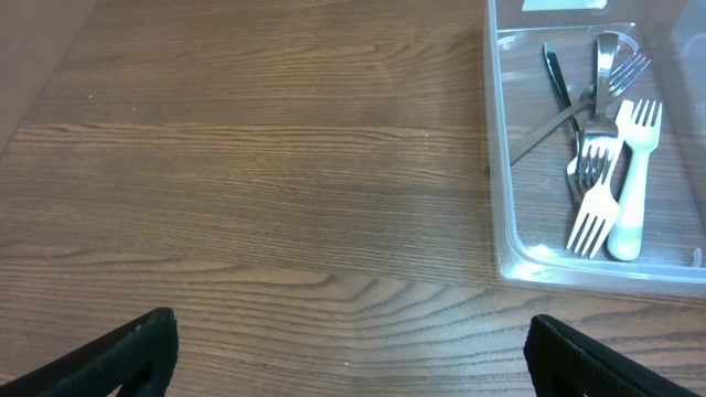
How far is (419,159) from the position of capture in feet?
1.163

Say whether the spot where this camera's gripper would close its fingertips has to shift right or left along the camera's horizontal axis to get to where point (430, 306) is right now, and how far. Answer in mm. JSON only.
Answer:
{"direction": "right", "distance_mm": 63}

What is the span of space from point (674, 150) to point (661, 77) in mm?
85

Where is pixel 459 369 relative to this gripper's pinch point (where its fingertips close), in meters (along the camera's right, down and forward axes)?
(0.080, 0.095, 0.175)

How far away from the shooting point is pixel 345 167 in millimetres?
364

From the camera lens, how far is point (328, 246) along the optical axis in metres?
0.330

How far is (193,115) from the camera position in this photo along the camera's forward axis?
16.92 inches

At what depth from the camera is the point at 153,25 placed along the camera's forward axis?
1.716ft

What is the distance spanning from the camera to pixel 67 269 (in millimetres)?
363

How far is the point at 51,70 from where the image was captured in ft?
1.687

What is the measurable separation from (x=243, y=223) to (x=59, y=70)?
0.412 m

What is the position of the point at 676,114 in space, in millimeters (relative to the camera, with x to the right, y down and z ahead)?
(301, -80, 332)

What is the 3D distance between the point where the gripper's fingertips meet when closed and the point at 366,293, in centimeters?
21.6

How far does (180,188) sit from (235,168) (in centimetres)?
6.4

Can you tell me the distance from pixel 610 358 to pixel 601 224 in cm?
28.0

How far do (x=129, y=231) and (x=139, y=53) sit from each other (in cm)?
27.9

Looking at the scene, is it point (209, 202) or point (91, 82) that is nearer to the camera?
point (209, 202)

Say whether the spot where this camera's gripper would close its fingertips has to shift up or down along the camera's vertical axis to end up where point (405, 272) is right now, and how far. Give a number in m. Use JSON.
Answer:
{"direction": "down", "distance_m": 0.029}

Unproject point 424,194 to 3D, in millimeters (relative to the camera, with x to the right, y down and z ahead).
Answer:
(65, -5, 338)

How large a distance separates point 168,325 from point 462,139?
1.055 ft

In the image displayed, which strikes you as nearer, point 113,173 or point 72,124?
point 113,173

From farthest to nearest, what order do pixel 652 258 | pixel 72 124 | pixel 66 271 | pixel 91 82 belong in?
1. pixel 91 82
2. pixel 72 124
3. pixel 66 271
4. pixel 652 258

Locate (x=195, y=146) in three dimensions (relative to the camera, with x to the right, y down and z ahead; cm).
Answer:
(-18.1, -6.1, 40.8)

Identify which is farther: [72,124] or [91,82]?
[91,82]

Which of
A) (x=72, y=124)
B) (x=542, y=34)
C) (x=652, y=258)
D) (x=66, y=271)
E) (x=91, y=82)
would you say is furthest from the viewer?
(x=91, y=82)

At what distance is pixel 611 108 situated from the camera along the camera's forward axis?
34.7 cm

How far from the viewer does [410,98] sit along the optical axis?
0.389 metres
